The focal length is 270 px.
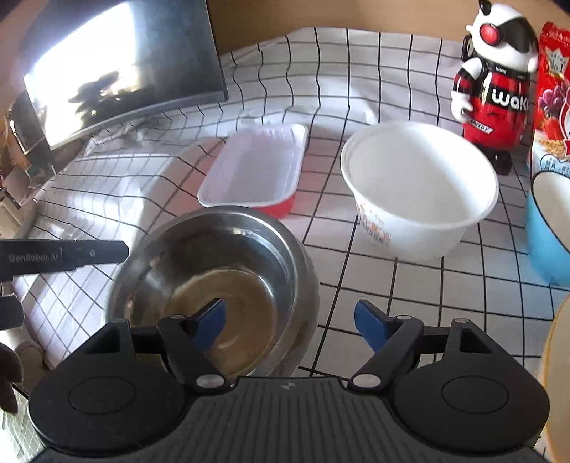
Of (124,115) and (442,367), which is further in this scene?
(124,115)

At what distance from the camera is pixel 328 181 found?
32.4 centimetres

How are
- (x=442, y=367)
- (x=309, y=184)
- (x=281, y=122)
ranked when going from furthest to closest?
(x=281, y=122)
(x=309, y=184)
(x=442, y=367)

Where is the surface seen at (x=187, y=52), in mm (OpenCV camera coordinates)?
(-151, -279, 295)

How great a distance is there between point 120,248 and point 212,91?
0.278 metres

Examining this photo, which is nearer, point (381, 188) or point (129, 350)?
point (129, 350)

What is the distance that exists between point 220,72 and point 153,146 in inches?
6.81

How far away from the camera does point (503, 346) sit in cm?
16.3

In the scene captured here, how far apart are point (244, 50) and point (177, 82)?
0.120 metres

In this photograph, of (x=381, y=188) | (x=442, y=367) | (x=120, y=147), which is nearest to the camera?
(x=442, y=367)

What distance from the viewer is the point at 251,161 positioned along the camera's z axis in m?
0.376

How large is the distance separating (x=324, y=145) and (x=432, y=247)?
238 millimetres

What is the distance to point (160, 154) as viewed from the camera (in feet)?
1.165

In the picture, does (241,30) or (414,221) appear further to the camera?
(241,30)

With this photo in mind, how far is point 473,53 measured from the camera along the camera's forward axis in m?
0.196

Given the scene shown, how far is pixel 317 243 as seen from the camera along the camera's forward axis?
26.9 cm

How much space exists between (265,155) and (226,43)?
9.33 inches

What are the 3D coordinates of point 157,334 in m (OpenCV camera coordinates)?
(-0.046, 0.032, 0.080)

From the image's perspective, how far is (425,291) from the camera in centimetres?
21.4

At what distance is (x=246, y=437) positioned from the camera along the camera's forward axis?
0.039 m

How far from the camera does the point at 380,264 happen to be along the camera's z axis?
9.49 inches

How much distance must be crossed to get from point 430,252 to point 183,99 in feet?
1.339

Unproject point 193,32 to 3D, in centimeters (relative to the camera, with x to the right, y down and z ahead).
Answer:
(-13.5, -29.6, 26.8)
